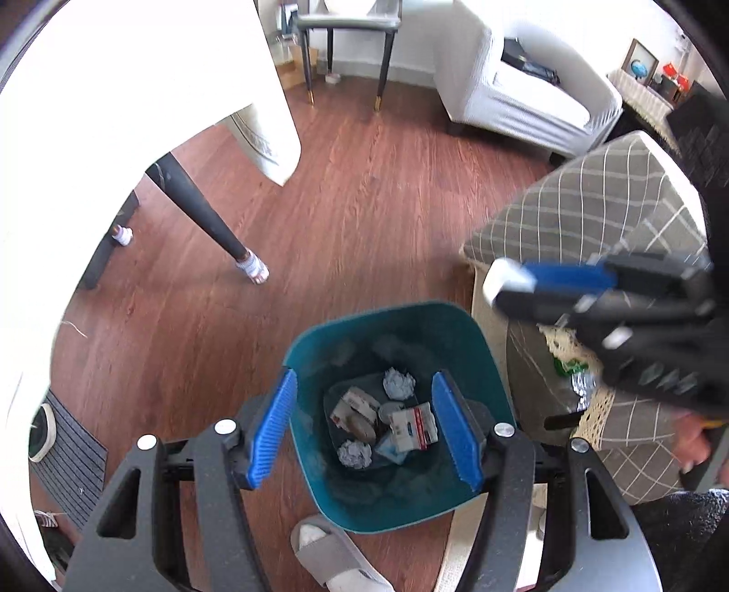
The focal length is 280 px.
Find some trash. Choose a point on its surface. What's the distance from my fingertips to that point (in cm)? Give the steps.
Where the fingertips would meet: pixel (361, 374), depth ≈ 13.1 cm
Trash: pixel (398, 385), depth ≈ 50.4 cm
Forward = object depth − fingertip depth = 50.4 − 13.1 = 37.3 cm
Right of the fingertips ≈ 6.9 cm
Down from the fingertips ≈ 12.2 cm
Total distance = √(forward² + right² + down²) = √(37.3² + 6.9² + 12.2²) = 39.8 cm
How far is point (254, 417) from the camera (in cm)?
8.3
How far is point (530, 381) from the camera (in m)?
0.423
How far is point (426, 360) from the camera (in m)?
0.453
